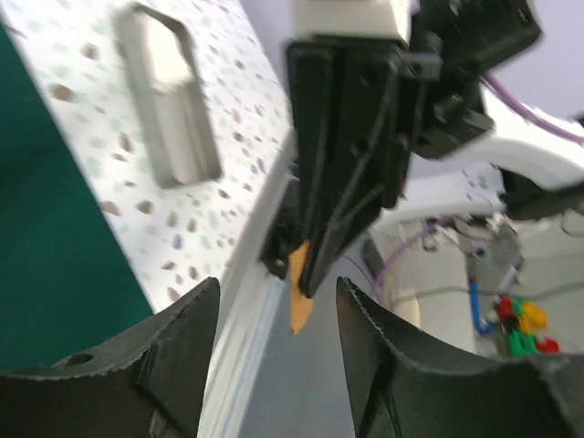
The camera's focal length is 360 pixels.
Input: Range to the spot at [119, 379] in inches? Leave out the unit.
Output: 2.4
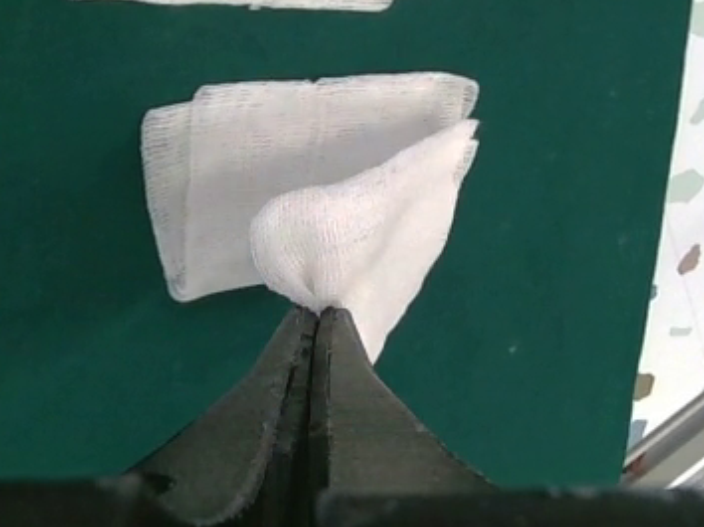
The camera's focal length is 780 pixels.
Input: Range to the spot at [545, 104] in inches? Leave out the unit.
Output: 7.4
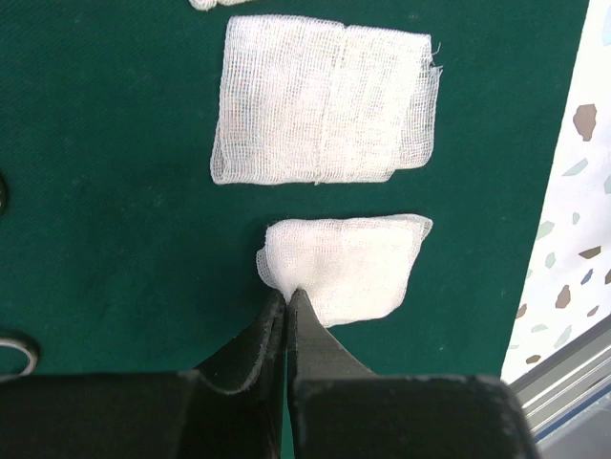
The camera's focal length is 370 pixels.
Input: Range to the spot at [359, 80] in inches? Leave out the unit.
Output: 4.7
